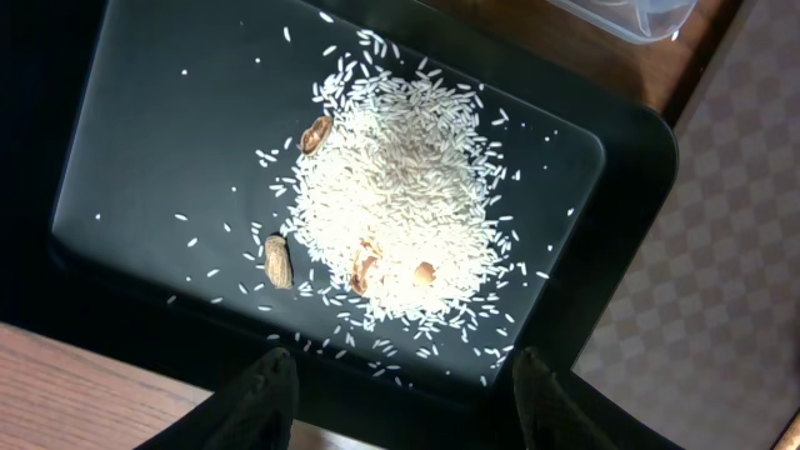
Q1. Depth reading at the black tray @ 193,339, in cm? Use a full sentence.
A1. The distance between the lens and the black tray @ 193,339 is 20.2 centimeters.

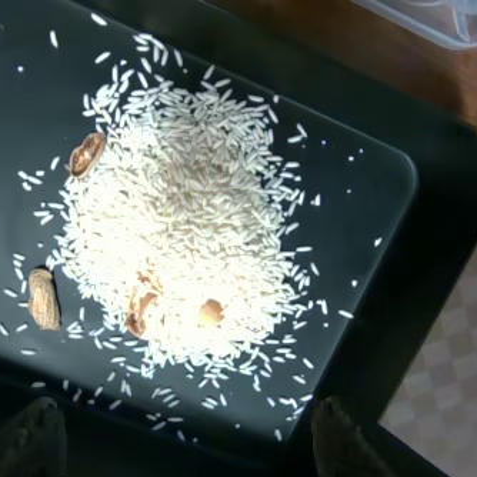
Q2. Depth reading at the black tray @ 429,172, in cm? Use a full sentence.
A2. The distance between the lens and the black tray @ 429,172 is 19.9 centimeters.

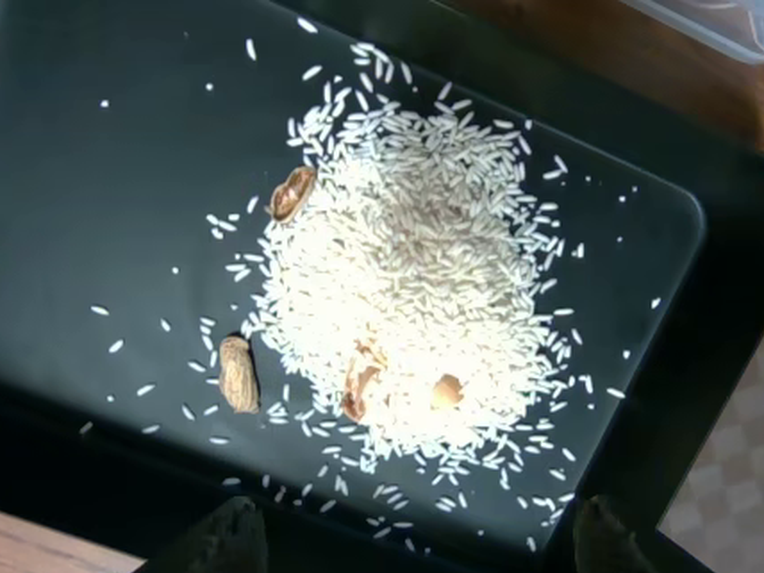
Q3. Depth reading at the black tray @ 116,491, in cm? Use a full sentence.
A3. The distance between the lens and the black tray @ 116,491 is 19.9 centimeters.

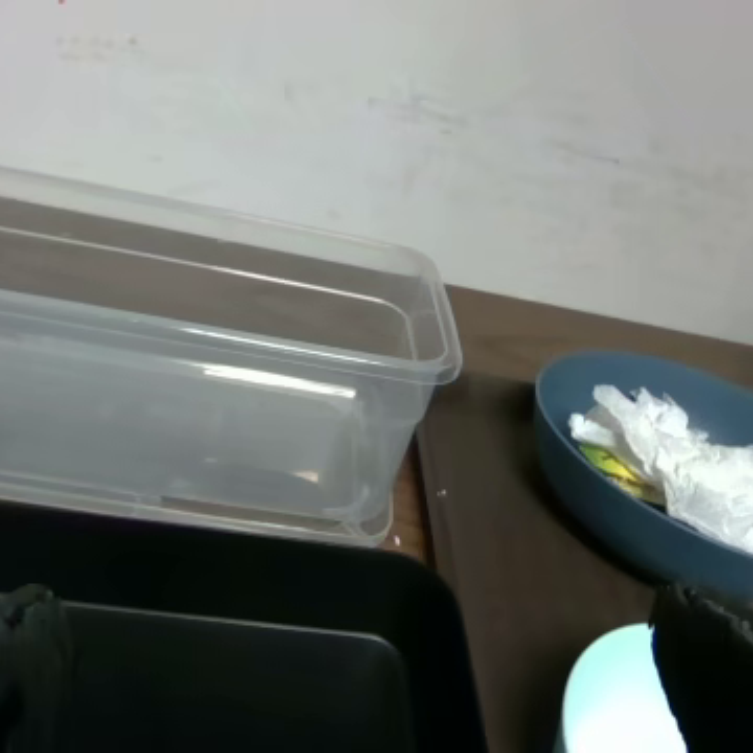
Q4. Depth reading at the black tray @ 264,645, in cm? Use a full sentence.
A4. The distance between the lens and the black tray @ 264,645 is 26.8 centimeters.

